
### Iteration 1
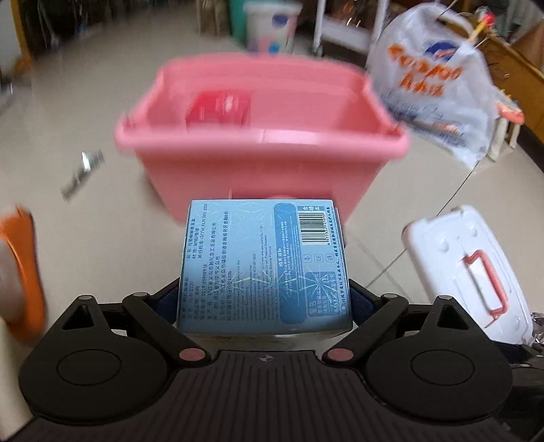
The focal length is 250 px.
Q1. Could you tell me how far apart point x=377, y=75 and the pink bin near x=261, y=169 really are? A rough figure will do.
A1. 44 centimetres

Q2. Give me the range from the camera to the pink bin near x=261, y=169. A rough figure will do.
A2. 23 centimetres

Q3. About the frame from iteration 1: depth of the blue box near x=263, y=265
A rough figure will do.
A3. 12 centimetres


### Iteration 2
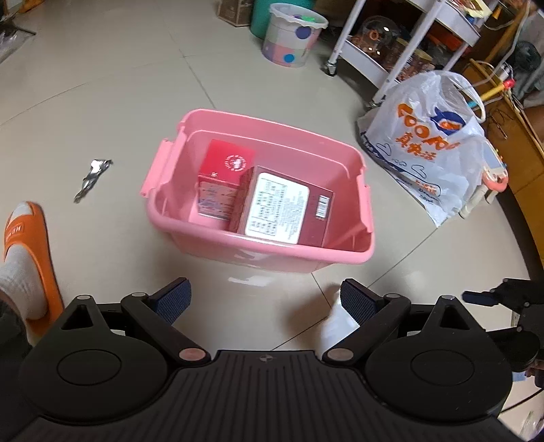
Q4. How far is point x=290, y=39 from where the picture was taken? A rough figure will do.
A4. 60 centimetres

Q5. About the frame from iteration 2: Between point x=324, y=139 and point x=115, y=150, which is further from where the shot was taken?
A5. Point x=115, y=150

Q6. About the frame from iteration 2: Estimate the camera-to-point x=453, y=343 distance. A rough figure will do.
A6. 5 centimetres

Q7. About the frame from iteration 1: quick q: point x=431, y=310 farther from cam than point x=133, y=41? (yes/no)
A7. No

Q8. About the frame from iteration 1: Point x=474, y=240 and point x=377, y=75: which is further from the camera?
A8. Point x=377, y=75

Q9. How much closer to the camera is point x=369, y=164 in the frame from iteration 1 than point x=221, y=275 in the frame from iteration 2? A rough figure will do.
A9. 16 centimetres

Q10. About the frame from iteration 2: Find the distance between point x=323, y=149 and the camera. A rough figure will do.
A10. 37 centimetres

